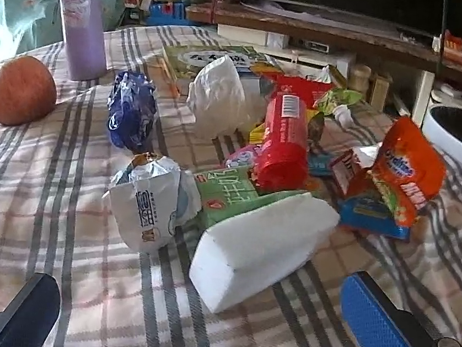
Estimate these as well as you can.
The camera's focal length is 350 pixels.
Calling sorted(objects, key=lambda o: o.y) on pixel coordinates with y pointing down, which is last, the purple flask at (82, 18) or the red tube pack at (283, 142)?
=> the red tube pack
Someone directly in front of the camera, looking back at it, wants to face the orange snack bag at (401, 175). Should they turn right or left?
=> left
Would a gripper starting at the right edge of the image have less or more risk of hitting the purple flask at (82, 18) than one at the left edge?
=> less
A person facing the same way as the camera: which side of the purple flask at (82, 18) is the red tube pack at (283, 142) on for them, left or right?
=> right
A helper must lay a rope straight from the camera to one object. Which requires the longest rope, the white foam block at (263, 247) or the purple flask at (82, 18)?
=> the purple flask
If this photo were flipped top-to-bottom, which side of the blue wrapper at (132, 112) would the red tube pack at (283, 142) be on: left or right?
=> right
